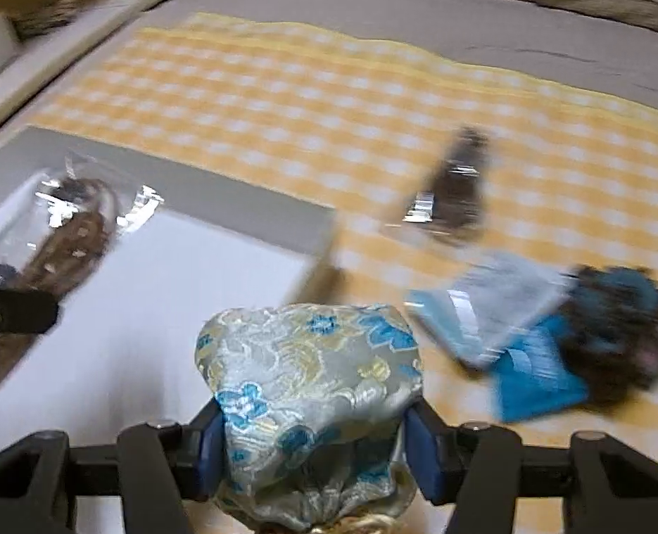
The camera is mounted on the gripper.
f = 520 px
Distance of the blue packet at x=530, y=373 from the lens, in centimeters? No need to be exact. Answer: 28 cm.
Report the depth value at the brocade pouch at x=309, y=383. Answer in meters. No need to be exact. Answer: 0.12 m.
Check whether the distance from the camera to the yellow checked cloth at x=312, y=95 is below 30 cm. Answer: No.
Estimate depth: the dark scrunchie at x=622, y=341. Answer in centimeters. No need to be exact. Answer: 25 cm.
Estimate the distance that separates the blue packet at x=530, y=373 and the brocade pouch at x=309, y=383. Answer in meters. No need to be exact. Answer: 0.20 m.
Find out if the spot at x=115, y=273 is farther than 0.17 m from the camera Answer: Yes.
